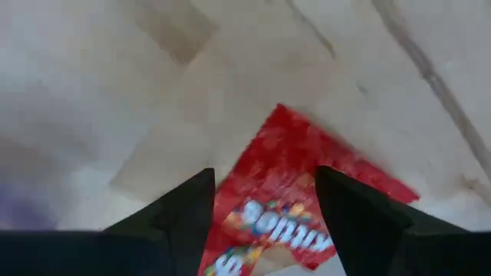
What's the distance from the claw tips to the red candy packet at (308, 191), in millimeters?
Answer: roughly 22 millimeters
